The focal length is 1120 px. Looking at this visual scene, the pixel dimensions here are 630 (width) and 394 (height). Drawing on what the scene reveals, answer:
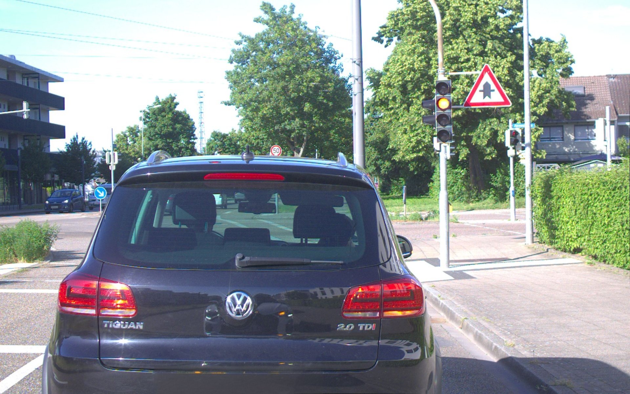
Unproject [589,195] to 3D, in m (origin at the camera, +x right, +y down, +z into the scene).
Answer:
(4.76, 0.05, 19.37)

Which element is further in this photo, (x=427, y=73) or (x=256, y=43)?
(x=256, y=43)

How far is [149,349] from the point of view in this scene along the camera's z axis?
4.69m

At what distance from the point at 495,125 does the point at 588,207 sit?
2999cm

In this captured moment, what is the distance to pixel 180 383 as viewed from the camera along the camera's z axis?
4.59 metres

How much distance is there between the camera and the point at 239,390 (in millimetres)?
4708

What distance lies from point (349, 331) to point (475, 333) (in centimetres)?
713

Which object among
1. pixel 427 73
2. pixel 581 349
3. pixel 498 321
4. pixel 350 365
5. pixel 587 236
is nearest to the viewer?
pixel 350 365

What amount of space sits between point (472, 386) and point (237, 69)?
210ft

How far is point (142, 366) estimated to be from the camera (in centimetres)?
474

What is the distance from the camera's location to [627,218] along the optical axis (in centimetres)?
1708

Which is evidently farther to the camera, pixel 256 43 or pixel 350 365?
pixel 256 43

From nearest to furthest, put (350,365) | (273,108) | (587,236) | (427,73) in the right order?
(350,365), (587,236), (427,73), (273,108)

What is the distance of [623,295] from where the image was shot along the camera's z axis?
546 inches

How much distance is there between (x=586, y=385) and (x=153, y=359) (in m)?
4.40

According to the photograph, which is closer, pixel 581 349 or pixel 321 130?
pixel 581 349

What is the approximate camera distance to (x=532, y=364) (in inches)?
357

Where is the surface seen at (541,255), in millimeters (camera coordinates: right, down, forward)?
(4376, 1188, 21547)

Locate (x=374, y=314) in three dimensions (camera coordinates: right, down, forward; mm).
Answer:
(260, 511, 4755)

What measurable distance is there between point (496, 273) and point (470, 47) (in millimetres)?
31442

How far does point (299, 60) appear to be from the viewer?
218 ft

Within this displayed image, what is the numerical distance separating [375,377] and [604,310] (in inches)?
330

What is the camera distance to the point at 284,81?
6616cm
